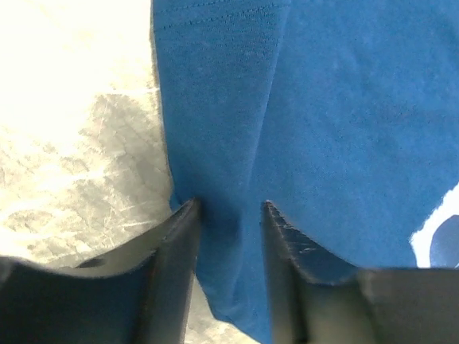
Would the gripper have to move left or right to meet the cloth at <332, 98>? Right.
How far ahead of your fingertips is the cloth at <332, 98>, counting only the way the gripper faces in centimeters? 6.3 centimetres.
